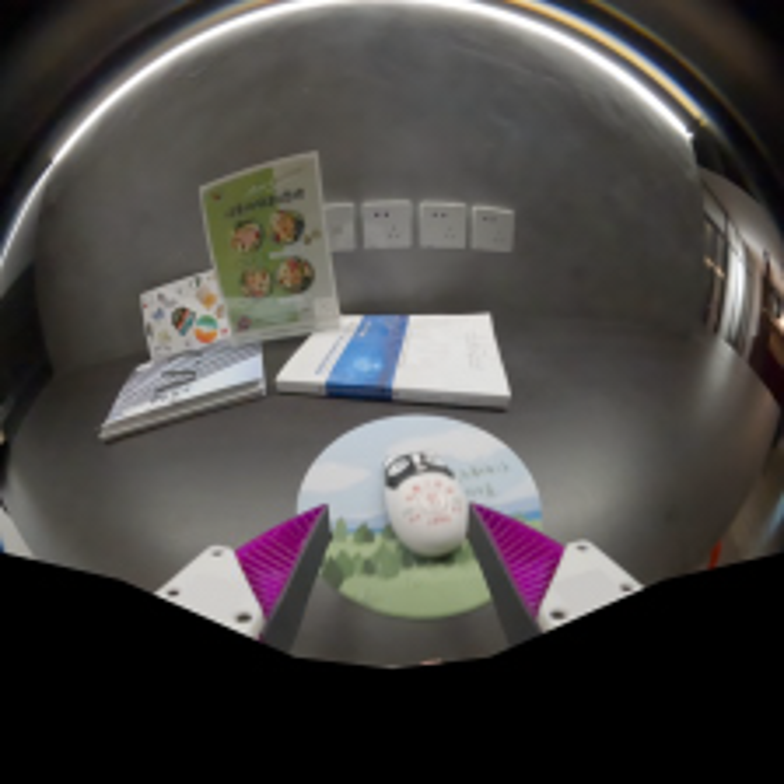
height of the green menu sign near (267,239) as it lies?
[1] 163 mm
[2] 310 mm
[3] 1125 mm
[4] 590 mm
2
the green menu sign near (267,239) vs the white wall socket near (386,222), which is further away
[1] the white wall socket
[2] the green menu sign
1
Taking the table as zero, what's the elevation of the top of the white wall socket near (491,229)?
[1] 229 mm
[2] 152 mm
1
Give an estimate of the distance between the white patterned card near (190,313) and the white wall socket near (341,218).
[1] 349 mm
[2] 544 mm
1
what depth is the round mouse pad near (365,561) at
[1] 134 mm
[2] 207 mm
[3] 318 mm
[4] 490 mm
2
